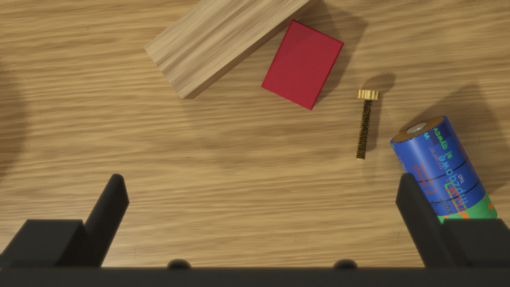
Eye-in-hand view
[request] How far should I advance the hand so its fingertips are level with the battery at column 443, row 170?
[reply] ~2.6 inches
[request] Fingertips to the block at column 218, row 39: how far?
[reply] ~4.4 inches
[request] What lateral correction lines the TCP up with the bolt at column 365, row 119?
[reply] 2.4 inches to the right
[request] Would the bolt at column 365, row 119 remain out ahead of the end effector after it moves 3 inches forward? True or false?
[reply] True
